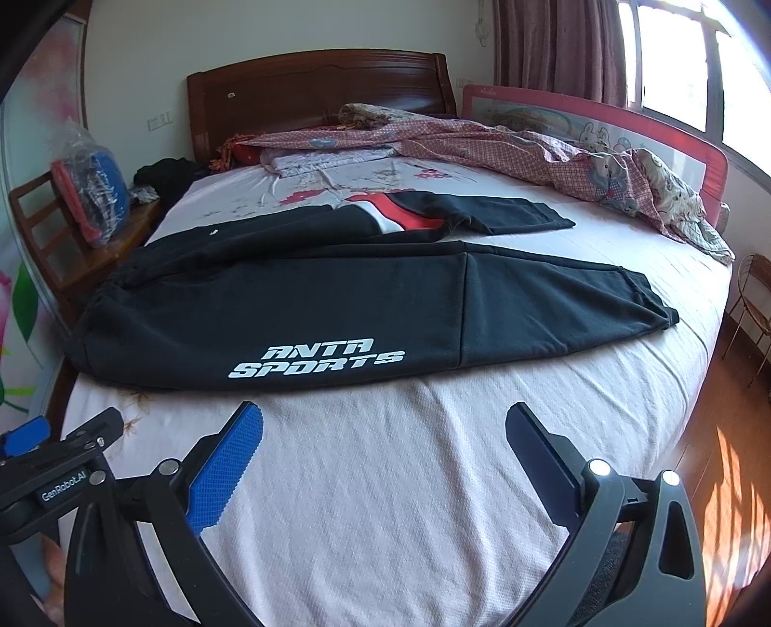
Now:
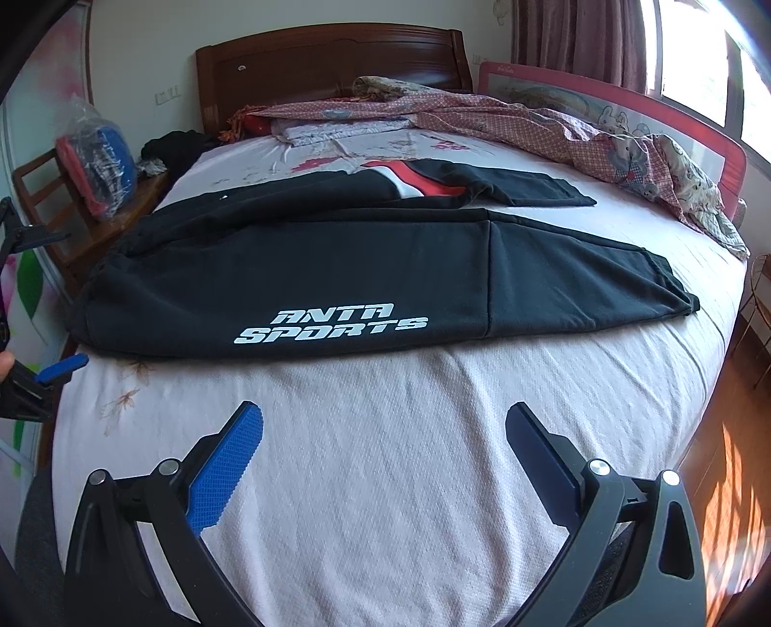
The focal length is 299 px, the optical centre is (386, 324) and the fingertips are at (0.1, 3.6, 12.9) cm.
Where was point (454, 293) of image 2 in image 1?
[430, 326]
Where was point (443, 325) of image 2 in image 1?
[418, 358]
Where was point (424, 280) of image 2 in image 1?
[402, 315]
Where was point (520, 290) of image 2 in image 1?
[493, 320]
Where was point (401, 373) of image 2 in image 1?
[380, 402]
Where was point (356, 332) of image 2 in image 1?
[339, 367]
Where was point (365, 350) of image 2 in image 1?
[347, 383]
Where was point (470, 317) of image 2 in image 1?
[443, 349]
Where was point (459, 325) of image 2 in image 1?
[434, 357]
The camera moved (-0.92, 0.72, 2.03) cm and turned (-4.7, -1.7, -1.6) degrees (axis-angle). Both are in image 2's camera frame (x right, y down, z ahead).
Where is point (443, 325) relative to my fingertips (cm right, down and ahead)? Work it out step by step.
In image 1: (418, 358)
Lens distortion: small
Without the rotation = (418, 358) rotated by (4.7, 1.7, 1.6) degrees = (426, 334)
Shift in x = 426 - 443 = -17 px
Pixels from centre = 426 - 386 = 40 px
Depth = (focal length * move right - pixels from centre * move ahead) / shift = (299 * (-0.92) - 40 * 2.03) / (-17) = (-275.08 - 81.2) / (-17) = -356.28 / (-17) = 21.0 cm
Right of the camera = (x - centre x) * depth / focal length = (443 - 386) * 21.0 / 299 = 4.0 cm
Down from the camera = (y - centre y) * depth / focal length = (325 - 324) * 21.0 / 299 = 0.1 cm
Offset = (right, down, depth) - fingertips = (4.0, 0.1, 21.0) - (0.1, 3.6, 12.9) = (3.9, -3.5, 8.1) cm
Is that point where the fingertips would close? no
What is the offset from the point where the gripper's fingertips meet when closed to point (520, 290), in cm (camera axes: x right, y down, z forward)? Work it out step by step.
In image 1: (493, 320)
Lens distortion: too large to triangulate
Depth ~ 24.0 cm
Right of the camera ~ 11.6 cm
Down from the camera ~ -2.9 cm
Offset = (right, down, depth) - fingertips = (11.6, -2.9, 24.0) - (0.1, 3.6, 12.9) = (11.5, -6.5, 11.1) cm
Is that point where the fingertips would close? no
